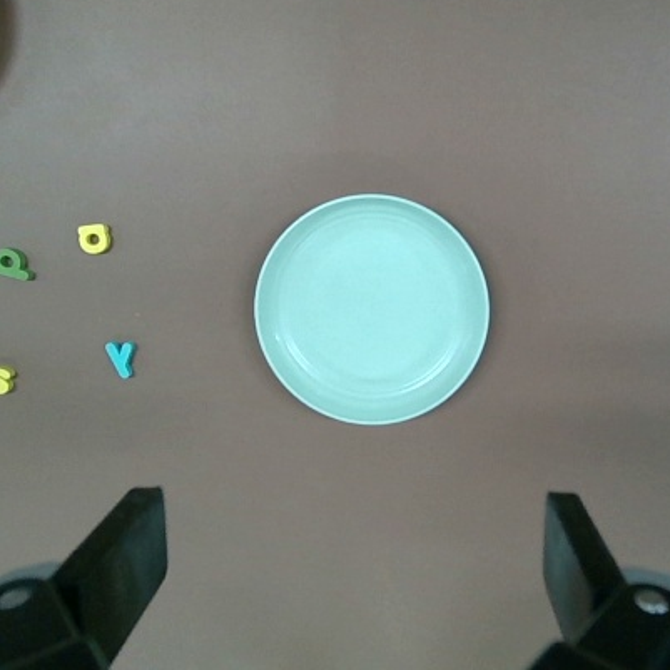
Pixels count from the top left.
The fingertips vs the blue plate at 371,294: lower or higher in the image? Lower.
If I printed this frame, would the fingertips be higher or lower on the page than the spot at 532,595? Higher.
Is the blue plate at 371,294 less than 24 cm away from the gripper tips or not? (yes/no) No.
